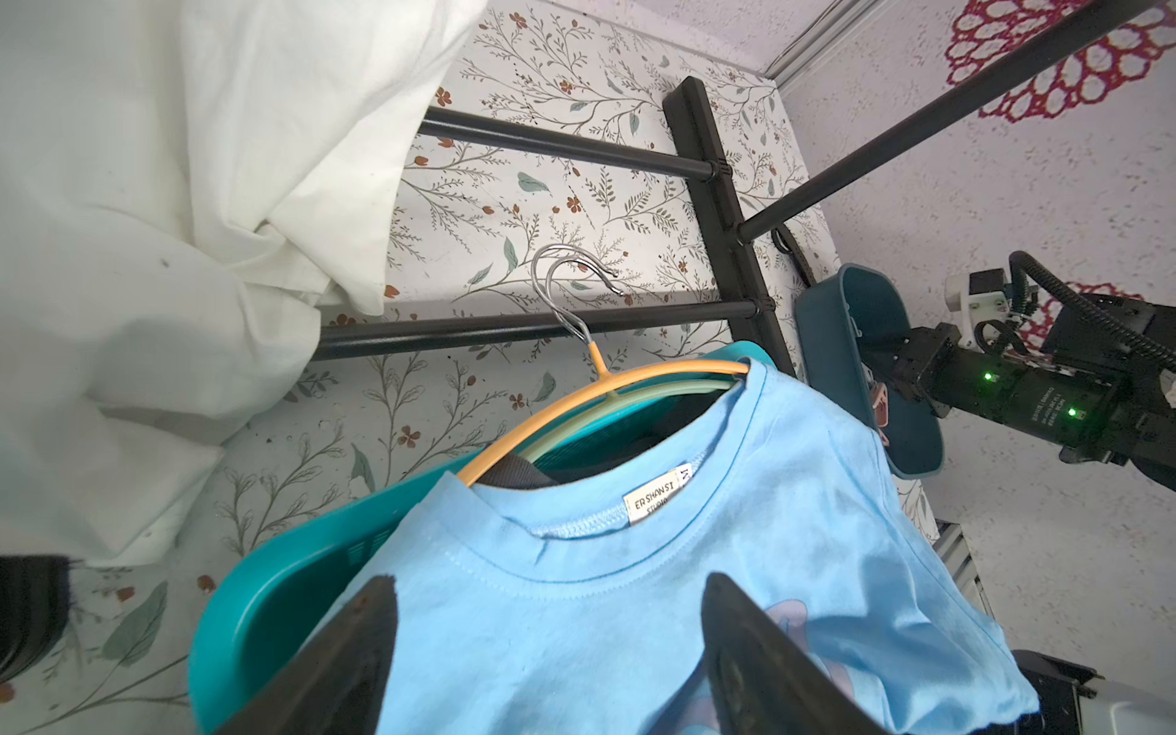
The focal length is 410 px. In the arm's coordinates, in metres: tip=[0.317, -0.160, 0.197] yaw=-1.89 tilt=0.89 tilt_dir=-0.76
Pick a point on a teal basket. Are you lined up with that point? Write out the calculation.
Teal basket: at (271, 601)
Going straight down, the gripper lands at: (474, 563)
Gap right in the picture ≈ -0.063 m
Gap up in the picture ≈ -0.009 m
Picture right, in the arm's axes = (cos(yaw), sin(yaw)) = (cos(-1.89), sin(-1.89)) = (-0.314, -0.949)
Picture up, in the arm's axes = (-sin(yaw), cos(yaw)) = (0.949, -0.314)
Move = gap right × picture right + gap up × picture up = -0.063 × (-0.314, -0.949) + (-0.009) × (0.949, -0.314) = (0.011, 0.063) m
Target = tip + move = (0.317, -0.160) + (0.011, 0.063) = (0.328, -0.097) m
Distance to move = √(0.011² + 0.063²) = 0.064 m
Lined up (within 0.02 m)? 0.064 ≥ 0.02, so no
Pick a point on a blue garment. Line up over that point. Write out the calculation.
Blue garment: at (549, 636)
Going straight down, the gripper lands at: (474, 563)
Gap right in the picture ≈ 0.034 m
Gap up in the picture ≈ -0.028 m
Picture right, in the arm's axes = (cos(yaw), sin(yaw)) = (cos(-1.89), sin(-1.89)) = (-0.314, -0.949)
Picture up, in the arm's axes = (-sin(yaw), cos(yaw)) = (0.949, -0.314)
Move = gap right × picture right + gap up × picture up = 0.034 × (-0.314, -0.949) + (-0.028) × (0.949, -0.314) = (-0.037, -0.023) m
Target = tip + move = (0.317, -0.160) + (-0.037, -0.023) = (0.280, -0.183) m
Distance to move = √((-0.037)² + (-0.023)²) = 0.044 m
Lined up to begin with (within 0.02 m)? 0.044 ≥ 0.02, so no
